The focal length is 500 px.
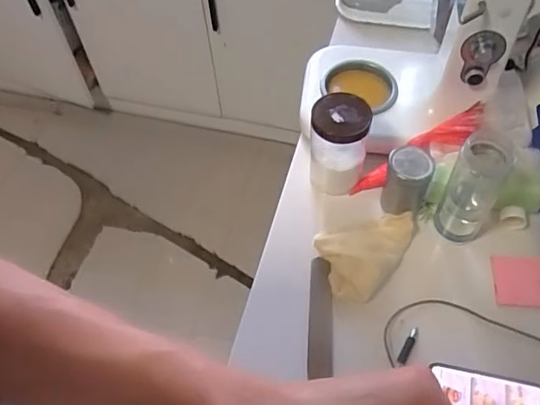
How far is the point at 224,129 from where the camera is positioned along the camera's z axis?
74.58 inches

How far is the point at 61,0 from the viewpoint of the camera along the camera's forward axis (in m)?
1.555

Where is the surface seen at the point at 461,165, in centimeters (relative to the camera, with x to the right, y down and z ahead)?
(24.3, -4.7, 61.8)

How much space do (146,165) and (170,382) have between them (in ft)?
6.136

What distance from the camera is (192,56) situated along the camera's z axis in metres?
1.665

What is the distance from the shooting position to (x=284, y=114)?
5.818 ft

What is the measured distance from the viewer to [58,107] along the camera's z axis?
199.8cm

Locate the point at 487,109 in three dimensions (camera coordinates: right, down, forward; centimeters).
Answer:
(32.9, -14.1, 72.9)

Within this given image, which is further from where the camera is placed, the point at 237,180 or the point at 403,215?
the point at 237,180

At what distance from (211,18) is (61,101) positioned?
2.606ft

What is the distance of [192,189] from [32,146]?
57.4cm

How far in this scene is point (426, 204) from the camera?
760mm

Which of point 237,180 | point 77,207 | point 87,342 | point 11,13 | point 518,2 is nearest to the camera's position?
point 87,342

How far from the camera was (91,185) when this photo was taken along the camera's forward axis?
72.26 inches

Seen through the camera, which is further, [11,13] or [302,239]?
[11,13]

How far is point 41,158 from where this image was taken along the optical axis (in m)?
1.833

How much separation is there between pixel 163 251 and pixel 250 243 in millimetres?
524

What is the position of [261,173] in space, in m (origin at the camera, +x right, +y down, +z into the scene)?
(-0.031, -0.116, 1.995)

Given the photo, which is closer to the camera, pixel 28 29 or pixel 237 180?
pixel 28 29

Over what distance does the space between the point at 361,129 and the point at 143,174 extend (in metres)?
1.541

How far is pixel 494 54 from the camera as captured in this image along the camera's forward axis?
0.710 meters

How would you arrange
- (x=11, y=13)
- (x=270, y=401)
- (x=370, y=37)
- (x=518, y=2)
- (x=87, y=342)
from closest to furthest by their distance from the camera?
(x=270, y=401) → (x=87, y=342) → (x=518, y=2) → (x=370, y=37) → (x=11, y=13)

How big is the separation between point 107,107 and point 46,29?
40.8 centimetres
